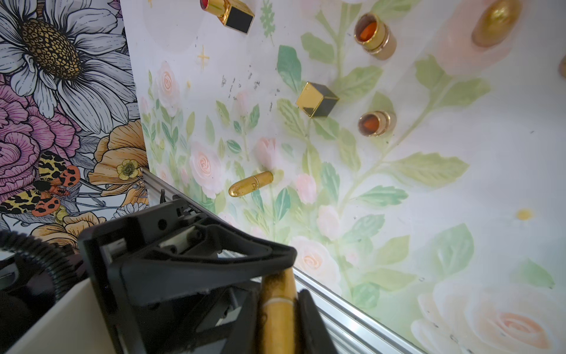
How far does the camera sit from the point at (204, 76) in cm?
33.6 cm

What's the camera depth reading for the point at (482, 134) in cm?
15.3 cm

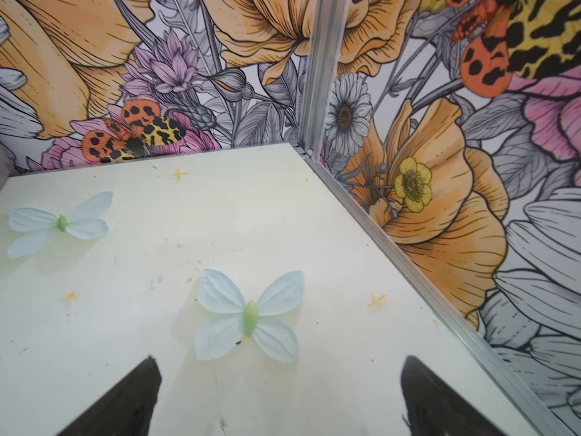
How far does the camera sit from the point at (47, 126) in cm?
34.1 cm

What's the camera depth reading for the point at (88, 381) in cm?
16.7 cm

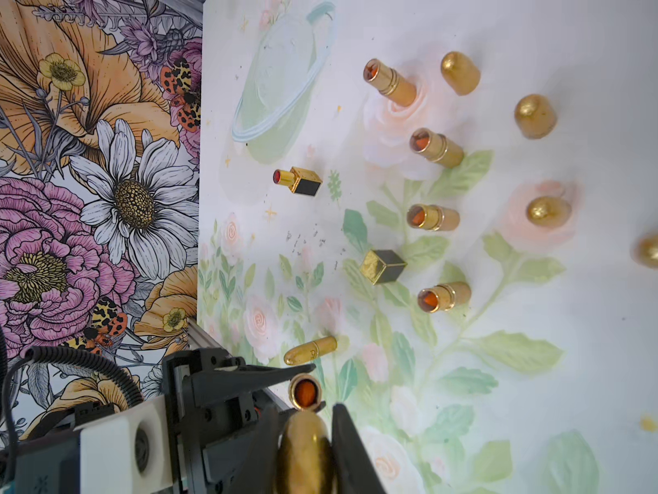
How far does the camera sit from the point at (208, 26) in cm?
59.3 cm

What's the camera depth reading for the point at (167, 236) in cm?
65.6 cm

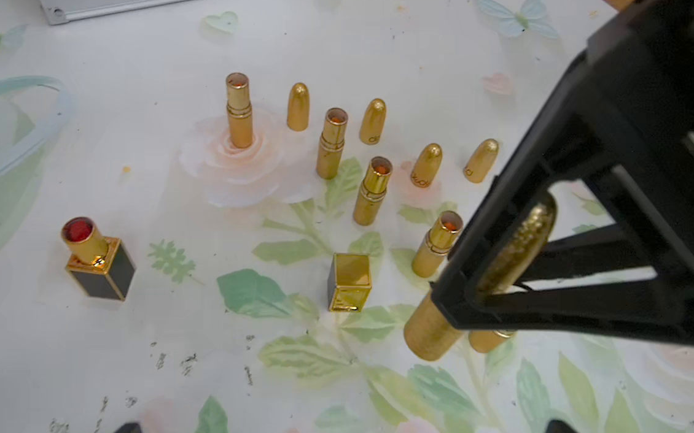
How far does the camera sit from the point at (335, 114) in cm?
30.5 cm

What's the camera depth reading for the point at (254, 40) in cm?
42.8 cm

